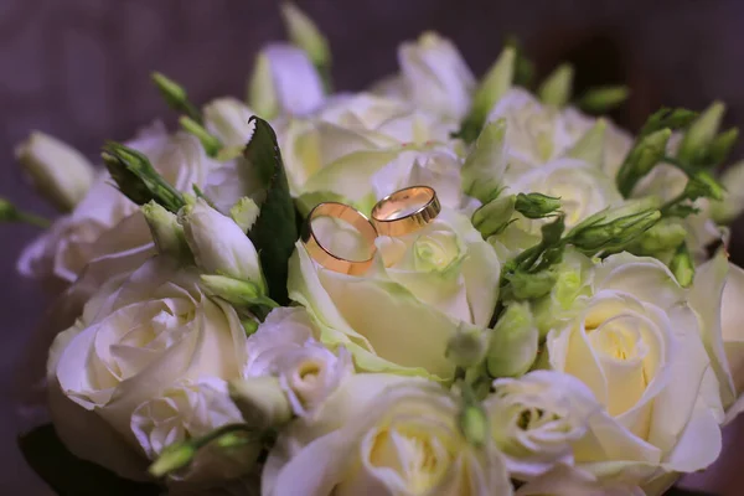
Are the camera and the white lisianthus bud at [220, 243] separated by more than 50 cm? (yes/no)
no
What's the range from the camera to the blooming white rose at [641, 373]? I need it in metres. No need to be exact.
0.26
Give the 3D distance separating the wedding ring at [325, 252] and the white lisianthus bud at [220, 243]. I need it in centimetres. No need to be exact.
3
